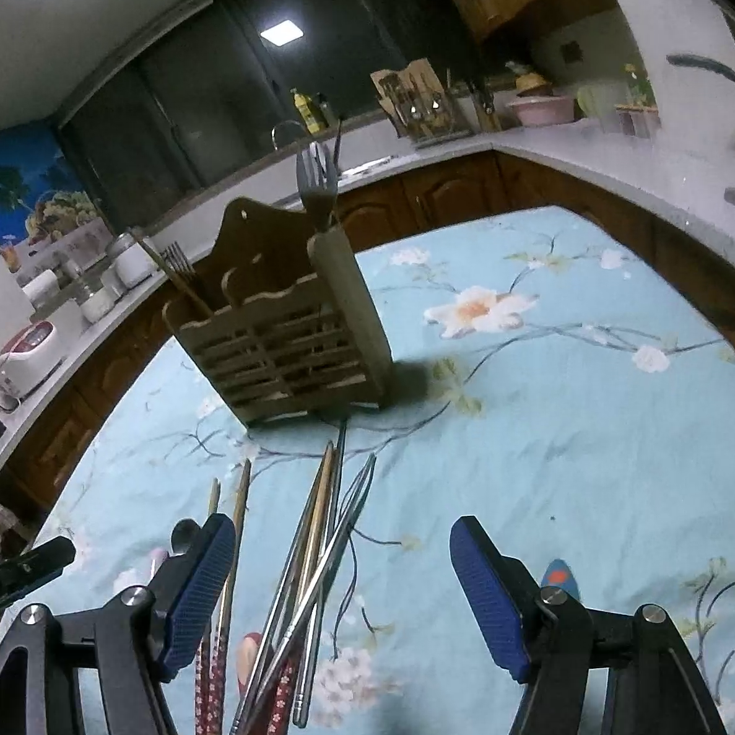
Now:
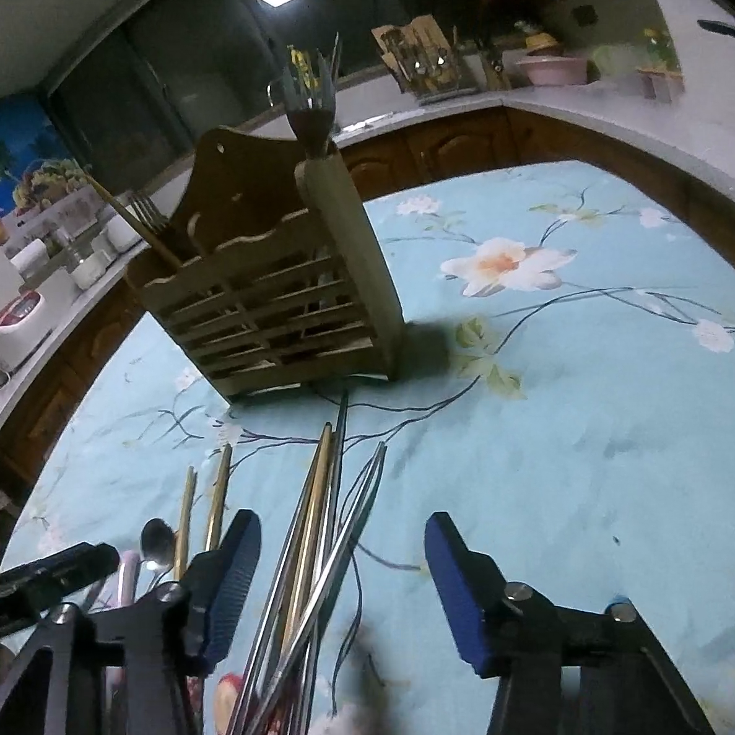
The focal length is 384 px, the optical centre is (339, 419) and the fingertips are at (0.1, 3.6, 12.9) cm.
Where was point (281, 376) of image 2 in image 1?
[292, 405]
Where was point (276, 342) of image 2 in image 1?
[288, 377]
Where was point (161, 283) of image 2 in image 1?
[196, 326]
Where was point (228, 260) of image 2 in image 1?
[253, 311]
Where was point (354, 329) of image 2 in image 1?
[351, 367]
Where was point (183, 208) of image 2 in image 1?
[211, 263]
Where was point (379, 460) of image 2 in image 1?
[370, 468]
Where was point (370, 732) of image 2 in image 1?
[363, 670]
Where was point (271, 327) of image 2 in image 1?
[285, 365]
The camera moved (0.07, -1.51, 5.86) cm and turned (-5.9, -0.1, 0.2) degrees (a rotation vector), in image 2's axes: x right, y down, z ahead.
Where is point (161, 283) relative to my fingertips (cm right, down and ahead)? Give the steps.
Same point in image 1: (196, 326)
Lens distortion: too large to triangulate
Estimated depth ≈ 21.4 cm
Right of the camera ≈ -11.4 cm
Down from the camera ≈ -8.7 cm
From the fingertips = (right, down, depth) - fingertips = (-11.4, -8.7, 21.4) - (0.1, 3.6, 12.9) = (-11.5, -12.3, 8.5) cm
If I closed now, would that point be between the fingertips? no
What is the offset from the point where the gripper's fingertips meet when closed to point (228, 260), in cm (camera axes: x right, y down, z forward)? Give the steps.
Same point in image 1: (253, 311)
Lens distortion: too large to triangulate
Estimated depth ≈ 19.4 cm
Right of the camera ≈ -6.2 cm
Down from the camera ≈ -8.9 cm
From the fingertips = (right, down, depth) - fingertips = (-6.2, -8.9, 19.4) - (0.1, 3.6, 12.9) = (-6.3, -12.5, 6.5) cm
If I closed now, would that point be between the fingertips? no
